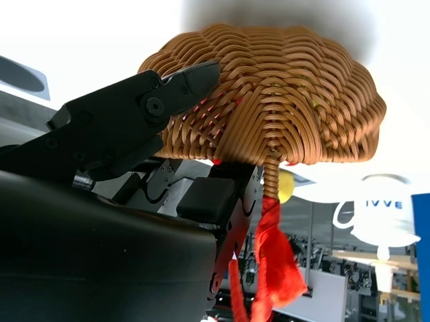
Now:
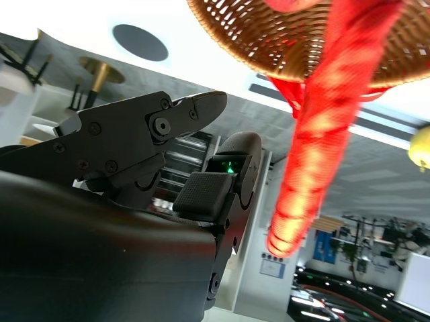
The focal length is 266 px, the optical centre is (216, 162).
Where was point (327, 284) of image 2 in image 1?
[220, 299]
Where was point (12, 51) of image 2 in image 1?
out of view
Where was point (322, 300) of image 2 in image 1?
[216, 316]
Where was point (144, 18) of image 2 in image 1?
[20, 54]
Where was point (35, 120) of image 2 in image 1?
out of view
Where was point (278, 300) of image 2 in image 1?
out of view
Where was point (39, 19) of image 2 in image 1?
out of view
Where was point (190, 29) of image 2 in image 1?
[73, 73]
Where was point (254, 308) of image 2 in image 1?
out of view
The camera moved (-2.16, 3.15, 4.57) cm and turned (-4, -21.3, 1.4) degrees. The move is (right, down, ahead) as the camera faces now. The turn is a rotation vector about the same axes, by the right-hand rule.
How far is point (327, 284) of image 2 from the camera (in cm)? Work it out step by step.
Same point in image 1: (220, 299)
Lens distortion: small
With the camera's turn undone = (220, 299) rotated by (4, 21.3, -1.4) degrees = (326, 285)
Disparity in x = 326 - 327 = -1 px, too small to triangulate
Depth ≈ 438.5 cm
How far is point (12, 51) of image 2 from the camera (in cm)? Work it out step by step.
Same point in image 1: out of view, so can't triangulate
Depth ≈ 245.5 cm
